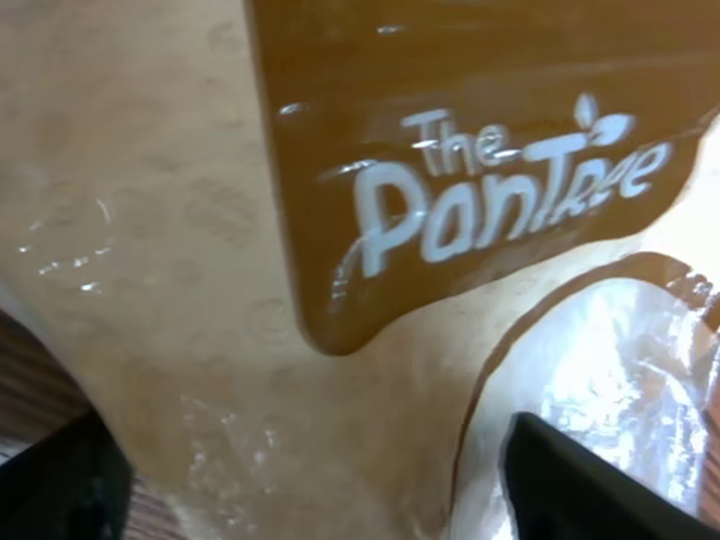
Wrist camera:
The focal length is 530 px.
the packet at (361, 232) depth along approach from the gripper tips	0.6 cm.
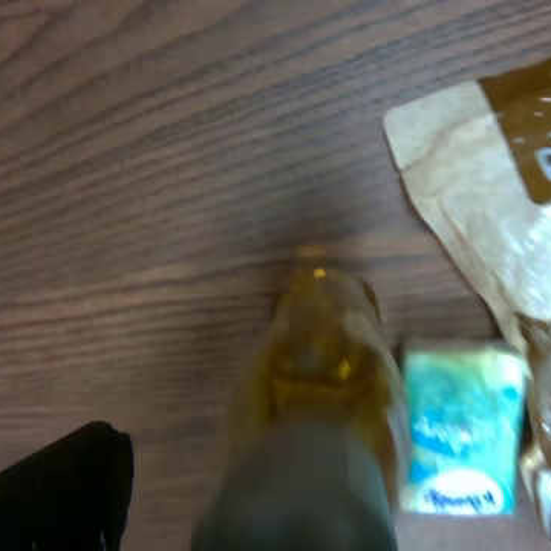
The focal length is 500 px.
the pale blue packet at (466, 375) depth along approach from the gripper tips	9.4 cm.
